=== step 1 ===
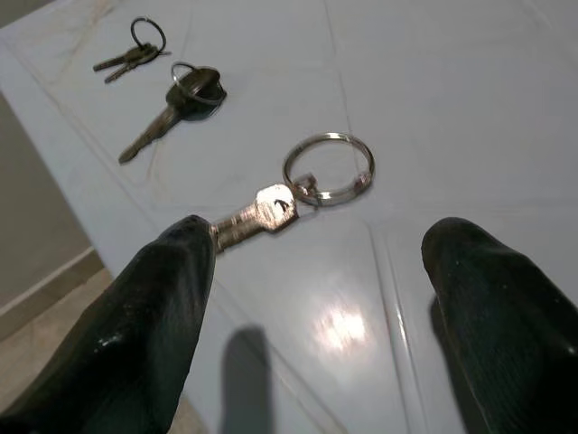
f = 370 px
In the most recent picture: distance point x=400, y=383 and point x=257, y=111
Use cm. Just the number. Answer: 15.6
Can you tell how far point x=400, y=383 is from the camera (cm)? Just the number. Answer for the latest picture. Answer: 11.2
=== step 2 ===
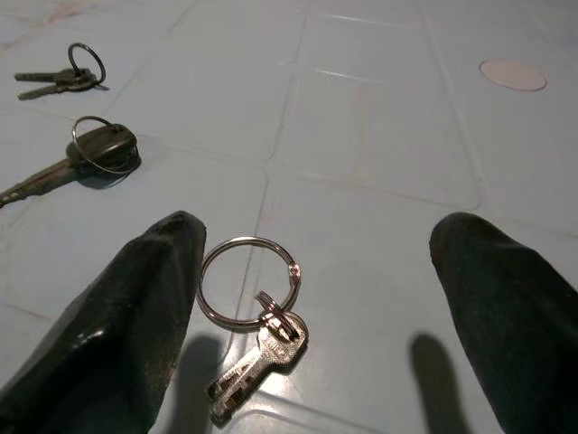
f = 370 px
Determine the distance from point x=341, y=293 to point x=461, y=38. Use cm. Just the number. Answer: 30.0
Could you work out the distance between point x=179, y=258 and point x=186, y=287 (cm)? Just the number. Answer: 1.0
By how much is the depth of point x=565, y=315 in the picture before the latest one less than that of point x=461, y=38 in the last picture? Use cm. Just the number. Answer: 27.3
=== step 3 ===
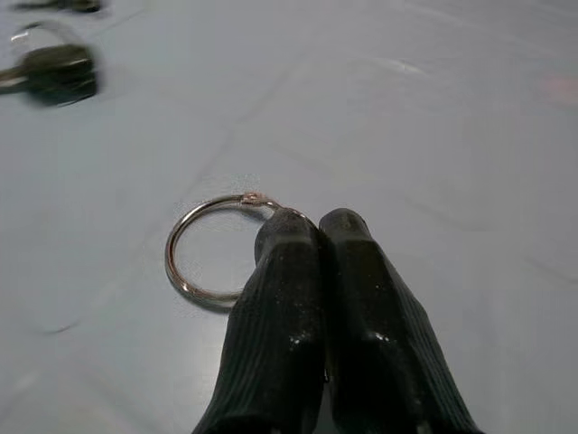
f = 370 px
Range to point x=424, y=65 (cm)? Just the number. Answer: 24.6
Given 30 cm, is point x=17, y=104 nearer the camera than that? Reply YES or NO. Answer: YES
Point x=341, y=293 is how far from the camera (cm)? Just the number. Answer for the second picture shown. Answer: 14.8
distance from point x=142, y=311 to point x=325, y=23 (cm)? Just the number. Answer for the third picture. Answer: 24.7
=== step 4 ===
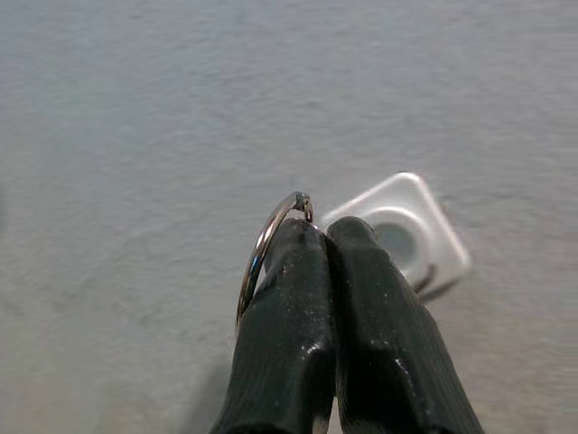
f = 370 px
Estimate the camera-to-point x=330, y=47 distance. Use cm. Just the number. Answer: 12.2
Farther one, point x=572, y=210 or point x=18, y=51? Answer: point x=18, y=51
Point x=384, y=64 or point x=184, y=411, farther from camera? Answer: point x=184, y=411
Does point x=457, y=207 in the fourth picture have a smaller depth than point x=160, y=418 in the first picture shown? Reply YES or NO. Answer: NO
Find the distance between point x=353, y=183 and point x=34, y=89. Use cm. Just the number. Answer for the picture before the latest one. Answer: 14.6
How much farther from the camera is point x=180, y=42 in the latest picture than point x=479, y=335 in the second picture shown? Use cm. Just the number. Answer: 6.4
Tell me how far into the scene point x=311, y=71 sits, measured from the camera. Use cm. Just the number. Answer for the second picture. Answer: 27.3
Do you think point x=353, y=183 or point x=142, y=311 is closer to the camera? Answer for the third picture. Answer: point x=142, y=311
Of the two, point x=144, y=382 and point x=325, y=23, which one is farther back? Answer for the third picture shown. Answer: point x=325, y=23
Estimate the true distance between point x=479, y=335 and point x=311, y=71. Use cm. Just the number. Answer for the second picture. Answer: 23.6
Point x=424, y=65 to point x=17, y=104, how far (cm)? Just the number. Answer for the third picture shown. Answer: 23.3
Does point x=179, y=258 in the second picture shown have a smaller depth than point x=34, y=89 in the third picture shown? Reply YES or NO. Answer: YES
